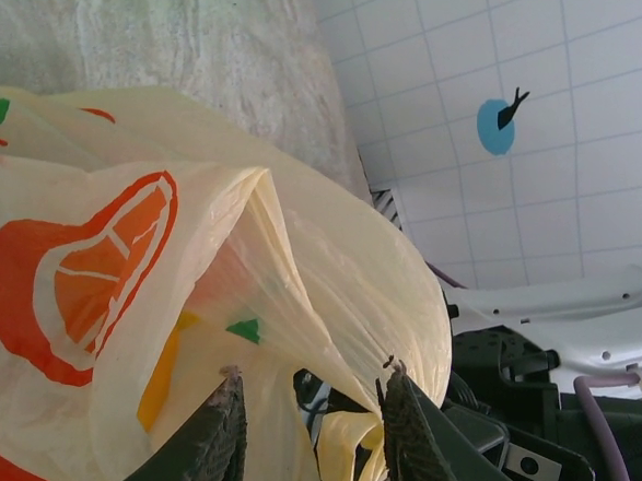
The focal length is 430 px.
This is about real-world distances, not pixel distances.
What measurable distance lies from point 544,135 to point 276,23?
40.4 centimetres

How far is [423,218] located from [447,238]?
0.183ft

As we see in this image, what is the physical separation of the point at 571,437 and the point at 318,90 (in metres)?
0.477

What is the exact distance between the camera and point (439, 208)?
0.734 m

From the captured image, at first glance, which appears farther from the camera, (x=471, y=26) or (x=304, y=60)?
(x=471, y=26)

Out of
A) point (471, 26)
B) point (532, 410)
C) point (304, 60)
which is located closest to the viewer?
point (532, 410)

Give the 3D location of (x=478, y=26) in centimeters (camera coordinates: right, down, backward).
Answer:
(21.3, -28.9, -58.8)

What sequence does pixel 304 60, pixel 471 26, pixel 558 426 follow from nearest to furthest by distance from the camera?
pixel 558 426
pixel 304 60
pixel 471 26

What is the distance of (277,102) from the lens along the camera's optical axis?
47.4 cm

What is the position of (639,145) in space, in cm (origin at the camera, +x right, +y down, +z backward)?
(42.5, -12.6, -58.2)

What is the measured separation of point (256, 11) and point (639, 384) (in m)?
0.473

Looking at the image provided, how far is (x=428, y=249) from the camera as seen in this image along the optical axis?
2.564 feet

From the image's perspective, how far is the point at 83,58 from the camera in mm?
279

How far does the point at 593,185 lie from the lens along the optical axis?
626mm

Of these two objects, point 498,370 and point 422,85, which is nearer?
point 498,370

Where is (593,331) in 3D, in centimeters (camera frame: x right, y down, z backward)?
(19.0, 6.4, -30.1)

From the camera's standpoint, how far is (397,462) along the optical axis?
8.4 centimetres

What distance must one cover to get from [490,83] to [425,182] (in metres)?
0.177

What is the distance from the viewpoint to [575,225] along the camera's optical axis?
2.176 feet

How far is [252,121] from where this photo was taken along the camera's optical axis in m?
0.430

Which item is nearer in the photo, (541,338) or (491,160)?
(541,338)

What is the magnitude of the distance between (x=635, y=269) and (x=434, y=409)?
1.363 feet

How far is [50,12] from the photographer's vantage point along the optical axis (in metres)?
0.263
